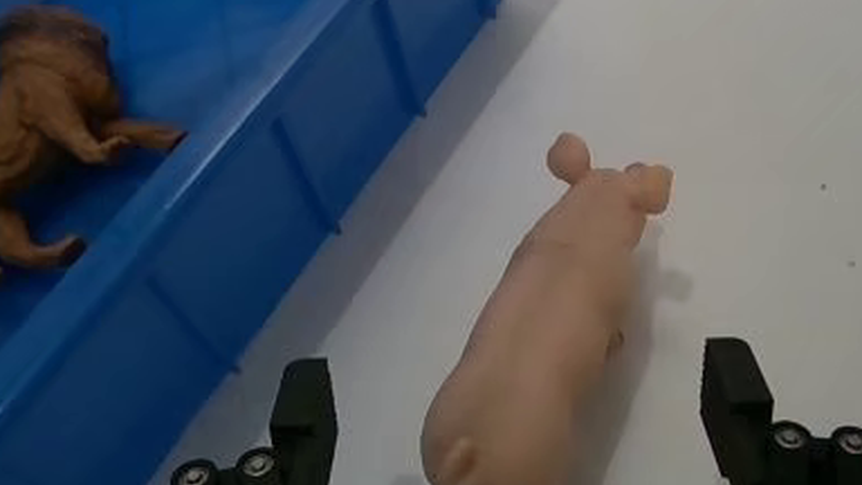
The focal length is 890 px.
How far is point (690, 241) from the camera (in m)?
0.244
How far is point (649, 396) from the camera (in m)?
0.220
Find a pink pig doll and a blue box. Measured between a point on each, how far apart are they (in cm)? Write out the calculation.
Pink pig doll: pixel (537, 333), depth ≈ 18.0 cm
Blue box: pixel (337, 93), depth ≈ 23.1 cm
Difference across the image ≈ 7.2 cm
Depth difference = 23.1 - 18.0 = 5.1 cm
Straight-line distance = √(difference across the image² + depth difference²) = √(7.2² + 5.1²) = 8.8 cm
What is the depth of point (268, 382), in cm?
23.2
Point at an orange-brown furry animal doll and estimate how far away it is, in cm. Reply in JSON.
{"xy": [5, 156], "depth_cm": 24.8}
